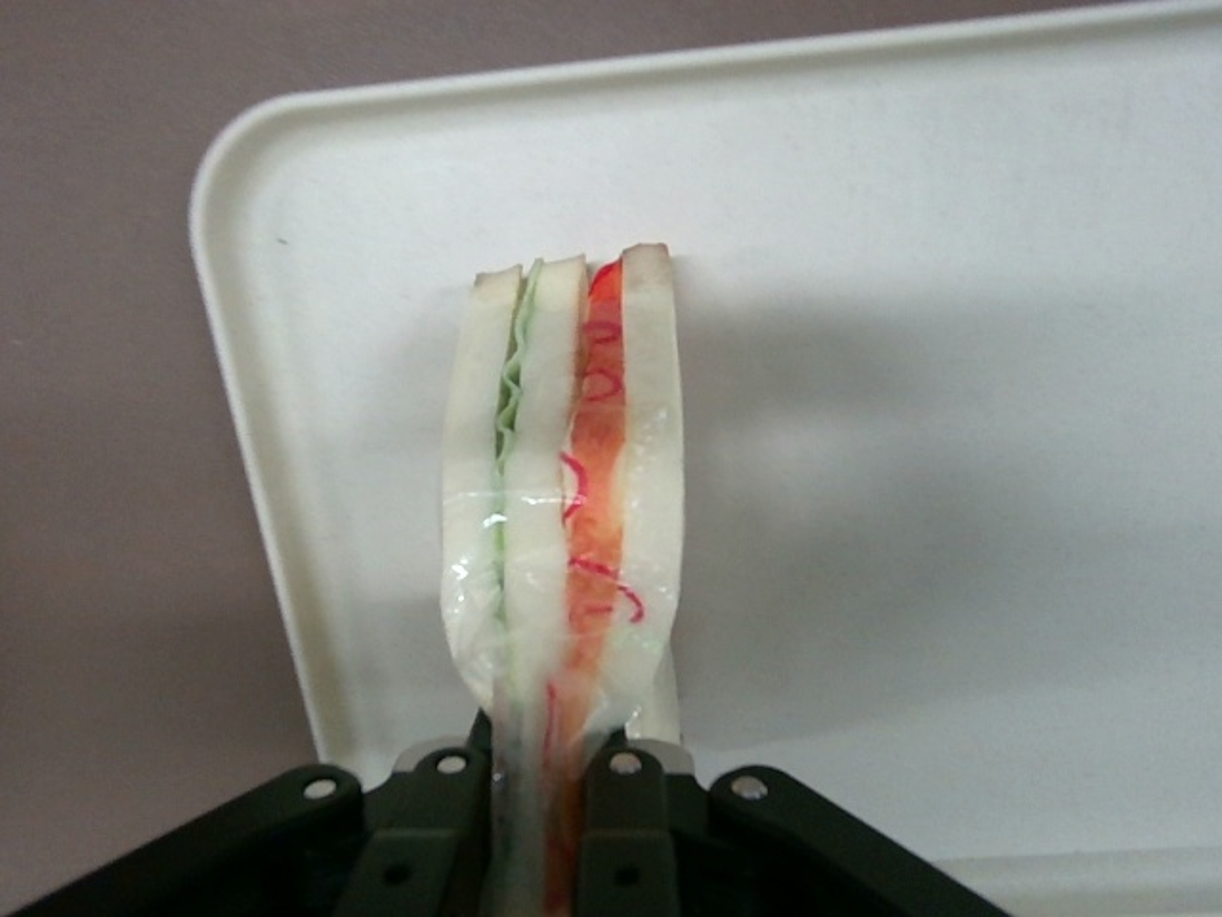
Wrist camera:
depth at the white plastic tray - 19.3 cm
